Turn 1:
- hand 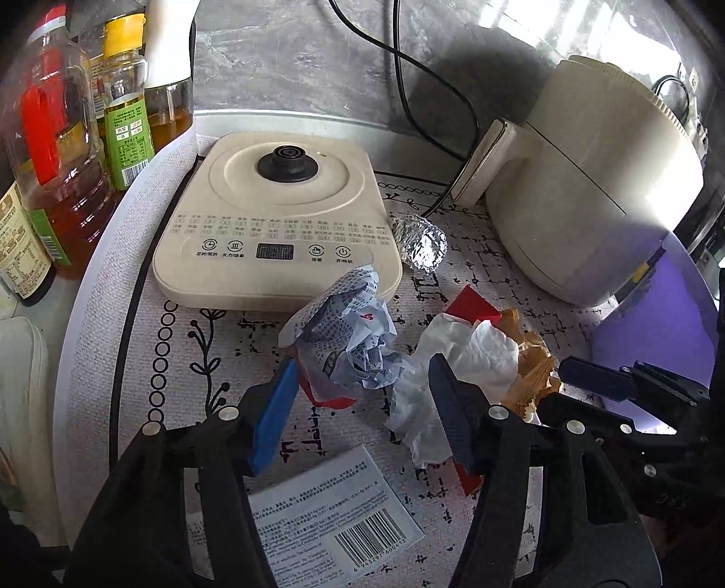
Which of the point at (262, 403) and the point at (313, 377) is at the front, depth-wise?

The point at (262, 403)

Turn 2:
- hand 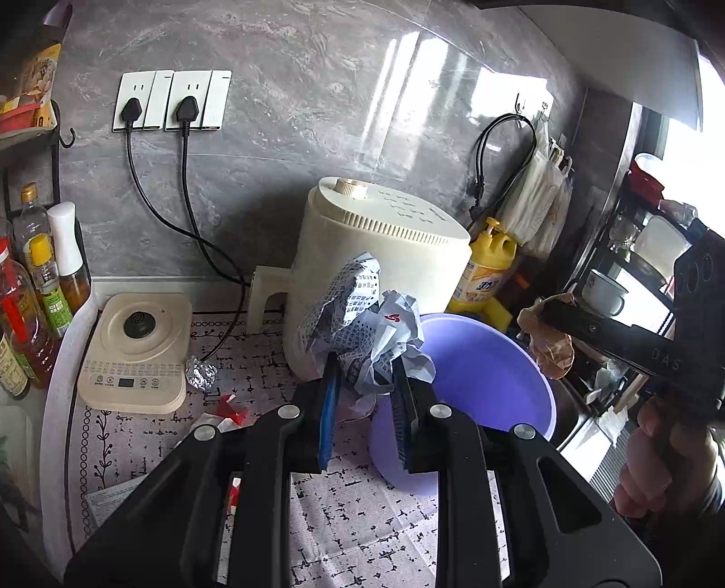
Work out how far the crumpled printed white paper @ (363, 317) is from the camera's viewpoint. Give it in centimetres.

About 10.8cm

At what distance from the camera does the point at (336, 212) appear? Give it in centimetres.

About 26.1cm

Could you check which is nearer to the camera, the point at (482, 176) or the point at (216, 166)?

The point at (216, 166)

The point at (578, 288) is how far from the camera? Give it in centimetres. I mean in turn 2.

About 62.2cm

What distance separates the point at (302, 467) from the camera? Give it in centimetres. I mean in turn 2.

About 6.3cm

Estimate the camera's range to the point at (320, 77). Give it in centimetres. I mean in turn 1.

About 24.1cm

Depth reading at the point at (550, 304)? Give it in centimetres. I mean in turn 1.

About 26.2cm

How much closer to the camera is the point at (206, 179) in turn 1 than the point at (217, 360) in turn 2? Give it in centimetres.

16.8cm

